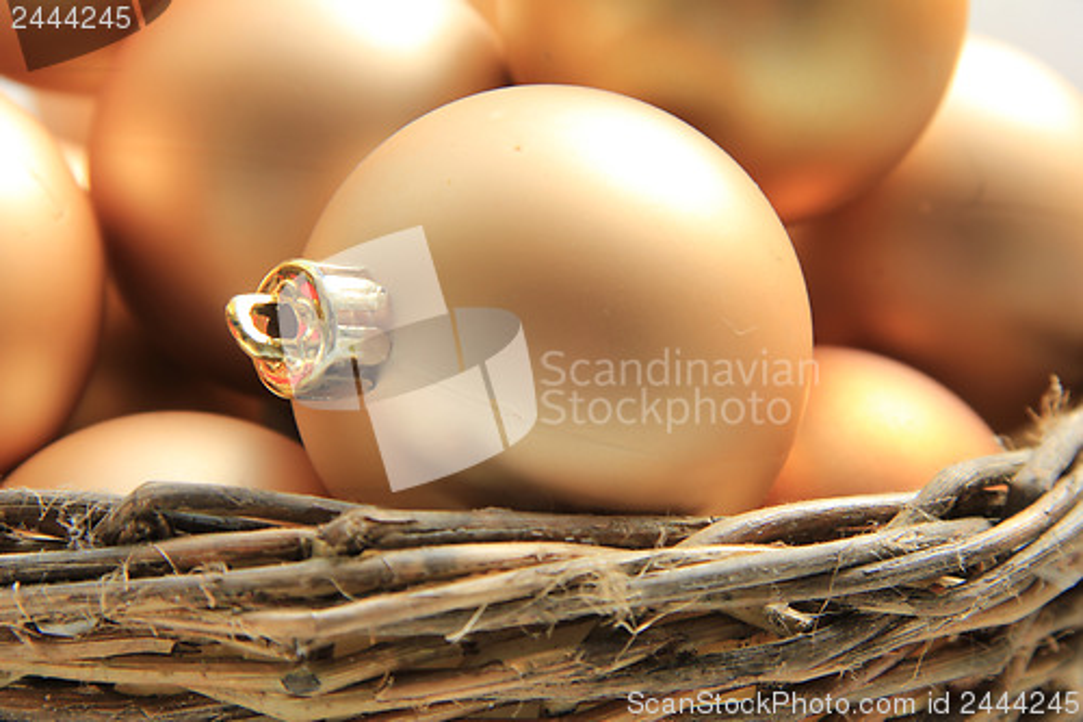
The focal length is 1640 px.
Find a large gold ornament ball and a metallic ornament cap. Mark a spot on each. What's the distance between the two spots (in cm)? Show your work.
Large gold ornament ball: pixel (590, 302), depth ≈ 18.7 cm
Metallic ornament cap: pixel (312, 330), depth ≈ 18.9 cm
Gap across the image ≈ 3.2 cm
Depth gap = 18.9 - 18.7 = 0.2 cm
Straight-line distance = sqrt(gap across the image^2 + depth gap^2) = sqrt(3.2^2 + 0.2^2) = 3.2 cm
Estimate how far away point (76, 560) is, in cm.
18.2
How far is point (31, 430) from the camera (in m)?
0.227
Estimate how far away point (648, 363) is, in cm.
18.8
